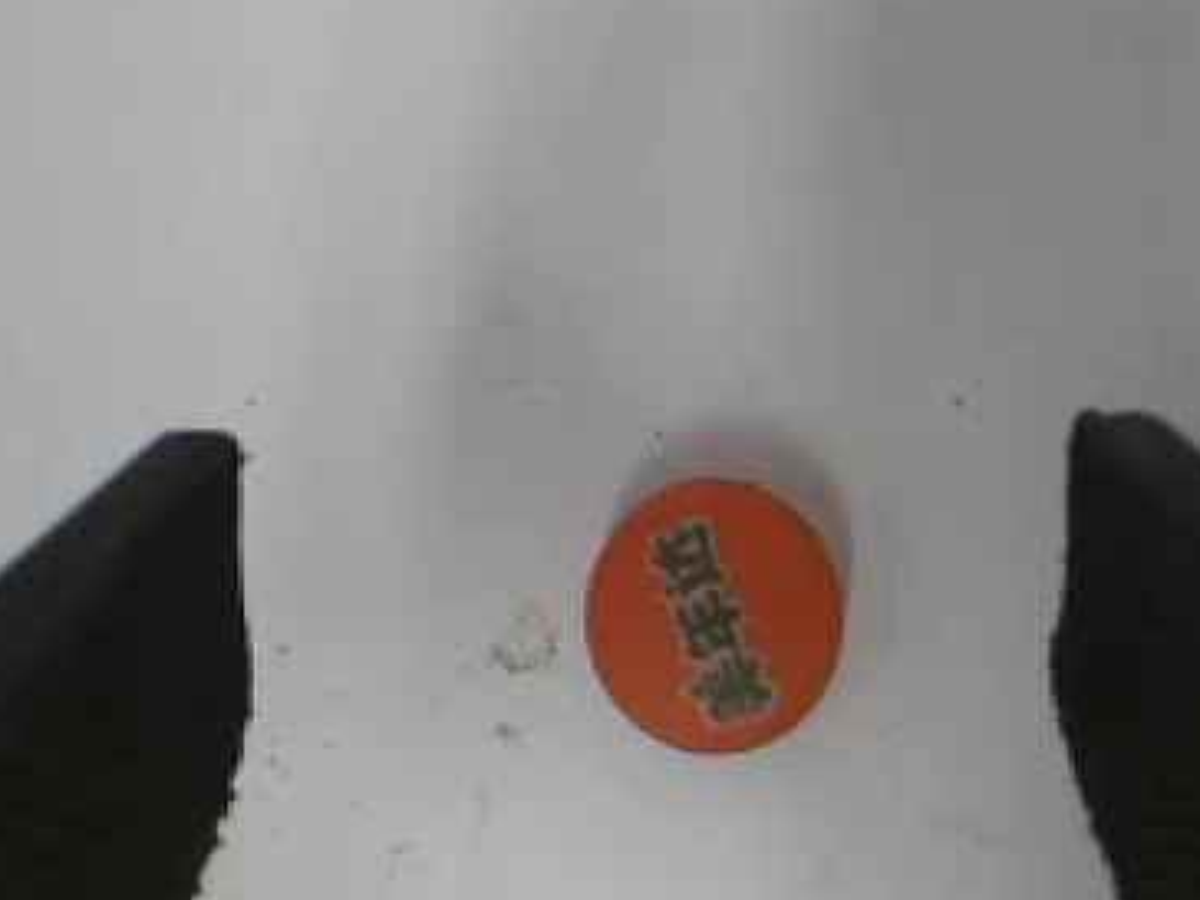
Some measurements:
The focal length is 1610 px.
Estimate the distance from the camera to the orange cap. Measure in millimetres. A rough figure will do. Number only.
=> 169
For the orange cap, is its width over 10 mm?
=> yep
